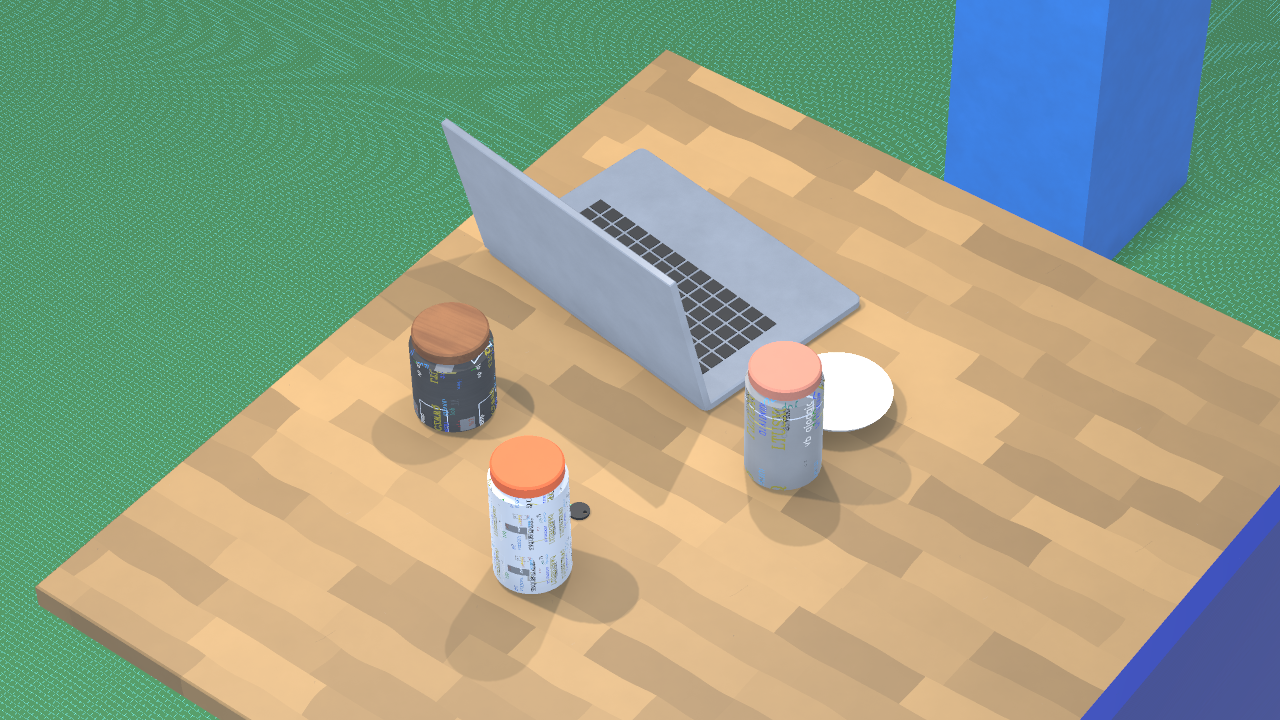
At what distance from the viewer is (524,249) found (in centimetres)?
338.2

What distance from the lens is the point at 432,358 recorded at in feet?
10.566

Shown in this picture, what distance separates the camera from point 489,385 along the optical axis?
3.267m

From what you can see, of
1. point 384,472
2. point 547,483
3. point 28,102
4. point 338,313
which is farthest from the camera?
point 28,102

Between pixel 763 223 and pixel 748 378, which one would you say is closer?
pixel 748 378

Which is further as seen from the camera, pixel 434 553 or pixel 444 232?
pixel 444 232

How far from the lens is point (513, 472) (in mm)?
3048

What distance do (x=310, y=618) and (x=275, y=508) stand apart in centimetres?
14.8

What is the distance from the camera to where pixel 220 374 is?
456.5cm

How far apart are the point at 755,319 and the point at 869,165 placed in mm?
281

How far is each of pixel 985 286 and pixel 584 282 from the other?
1.408ft

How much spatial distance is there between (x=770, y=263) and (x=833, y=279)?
0.069 meters

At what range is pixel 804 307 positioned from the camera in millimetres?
3395

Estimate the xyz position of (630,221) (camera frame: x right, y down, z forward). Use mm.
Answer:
(-10, -146, 3489)

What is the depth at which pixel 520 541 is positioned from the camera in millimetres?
3080

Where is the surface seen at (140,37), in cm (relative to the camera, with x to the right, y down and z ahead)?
(-76.5, -49.4, 508.7)

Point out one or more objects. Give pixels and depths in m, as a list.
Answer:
- bowl [853,391]: 3.319 m

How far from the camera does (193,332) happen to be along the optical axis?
462.4 cm
